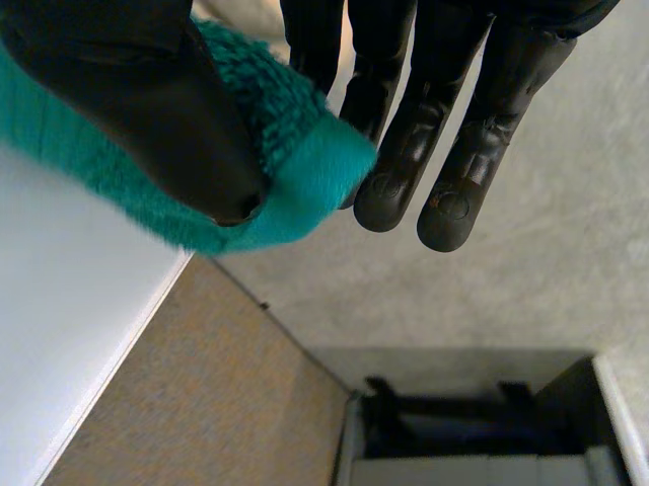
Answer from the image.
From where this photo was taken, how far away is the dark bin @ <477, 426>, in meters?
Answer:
1.166 m.
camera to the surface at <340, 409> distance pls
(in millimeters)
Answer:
1275 mm.
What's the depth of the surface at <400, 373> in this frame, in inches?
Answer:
49.3 in.
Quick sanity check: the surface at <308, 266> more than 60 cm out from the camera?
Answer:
Yes.
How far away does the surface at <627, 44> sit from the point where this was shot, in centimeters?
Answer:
57.1 cm.
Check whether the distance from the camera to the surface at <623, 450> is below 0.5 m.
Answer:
No.
